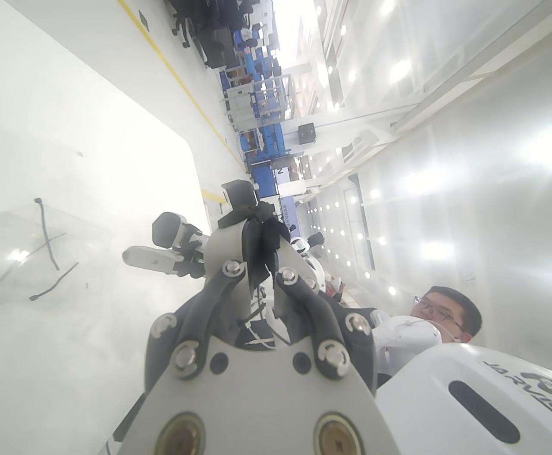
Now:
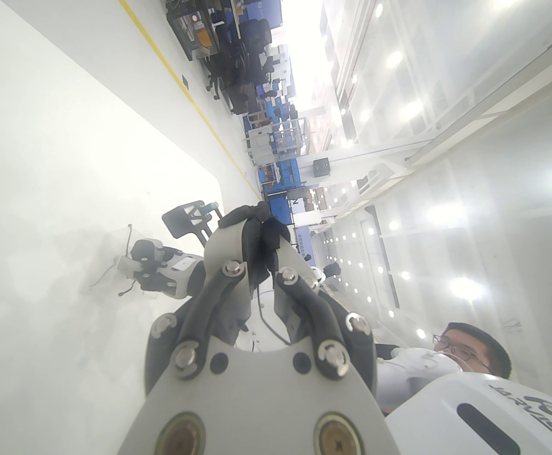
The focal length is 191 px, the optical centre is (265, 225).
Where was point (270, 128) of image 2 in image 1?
[251, 87]
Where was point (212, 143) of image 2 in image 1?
[185, 103]
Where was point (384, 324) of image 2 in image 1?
[360, 284]
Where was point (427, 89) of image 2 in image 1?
[419, 44]
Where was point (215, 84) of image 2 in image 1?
[183, 26]
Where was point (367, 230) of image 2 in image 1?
[349, 199]
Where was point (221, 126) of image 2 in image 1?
[193, 83]
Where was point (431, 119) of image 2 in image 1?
[419, 80]
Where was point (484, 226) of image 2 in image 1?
[457, 193]
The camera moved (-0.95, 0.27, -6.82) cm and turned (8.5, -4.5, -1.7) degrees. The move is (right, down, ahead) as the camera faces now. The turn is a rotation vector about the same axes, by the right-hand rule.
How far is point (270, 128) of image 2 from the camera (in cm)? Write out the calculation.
Same point in image 1: (251, 87)
Lens distortion: small
Corrected for the turn = (251, 87) rotated by (-8.5, 4.5, 1.7) degrees = (270, 126)
Disparity in y = 126 − 128 = -2 px, too small to triangulate
Depth by eye ≈ 527.2 cm
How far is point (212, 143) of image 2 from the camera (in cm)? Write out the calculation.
Same point in image 1: (185, 103)
Lens distortion: small
Corrected for the turn = (185, 103) rotated by (-8.5, 4.5, 1.7) degrees = (210, 140)
Disparity in y = 140 − 143 = -3 px, too small to triangulate
Depth by eye ≈ 291.3 cm
